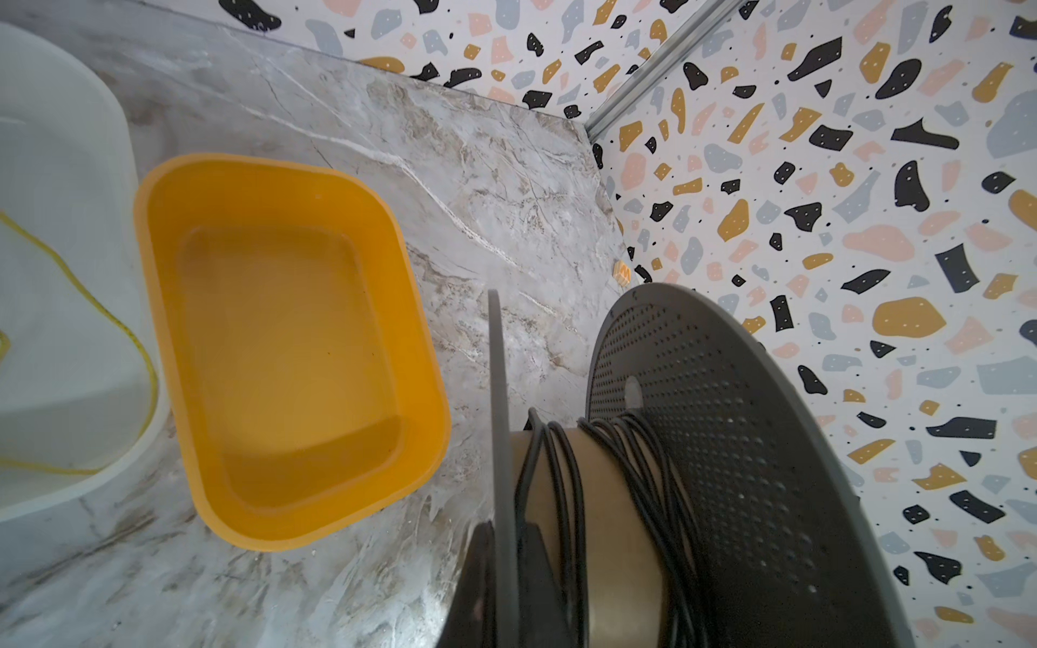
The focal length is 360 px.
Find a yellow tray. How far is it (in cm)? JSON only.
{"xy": [311, 408], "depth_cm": 29.4}
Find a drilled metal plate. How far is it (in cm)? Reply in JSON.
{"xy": [801, 581], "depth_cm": 7.6}
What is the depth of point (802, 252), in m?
0.56
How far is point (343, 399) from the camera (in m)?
0.31
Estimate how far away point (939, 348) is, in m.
0.48
